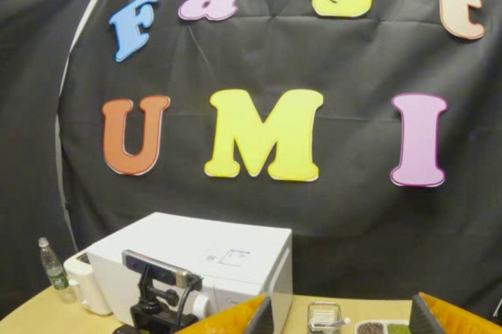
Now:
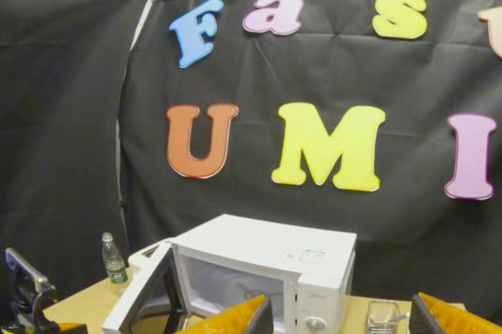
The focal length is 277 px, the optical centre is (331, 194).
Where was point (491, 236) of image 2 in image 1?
[446, 226]
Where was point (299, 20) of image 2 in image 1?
[236, 4]
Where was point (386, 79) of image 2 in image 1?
[325, 60]
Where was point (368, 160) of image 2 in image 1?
[305, 147]
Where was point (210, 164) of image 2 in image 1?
[144, 160]
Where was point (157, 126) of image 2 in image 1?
[93, 123]
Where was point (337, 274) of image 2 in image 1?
[258, 277]
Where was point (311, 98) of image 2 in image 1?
[244, 84]
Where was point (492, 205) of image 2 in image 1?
[446, 193]
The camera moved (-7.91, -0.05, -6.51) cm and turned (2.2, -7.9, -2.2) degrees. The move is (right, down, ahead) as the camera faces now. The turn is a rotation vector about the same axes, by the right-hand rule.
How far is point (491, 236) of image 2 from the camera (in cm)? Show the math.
In image 1: (446, 226)
Lens distortion: too large to triangulate
Depth by eye ≈ 80.3 cm
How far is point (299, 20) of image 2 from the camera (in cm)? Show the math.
In image 1: (236, 4)
Lens distortion: too large to triangulate
Depth by eye ≈ 78.6 cm
